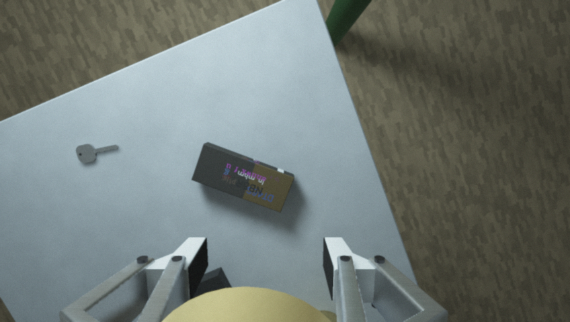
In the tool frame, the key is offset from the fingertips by 9.7 in left, 0.7 in up and 9.4 in forward.
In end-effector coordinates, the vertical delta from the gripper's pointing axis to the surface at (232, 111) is 2.9 in up.
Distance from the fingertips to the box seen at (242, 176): 8.8 in.
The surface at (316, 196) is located 9.9 in from the end effector's fingertips.
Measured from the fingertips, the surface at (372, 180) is 10.8 in away.
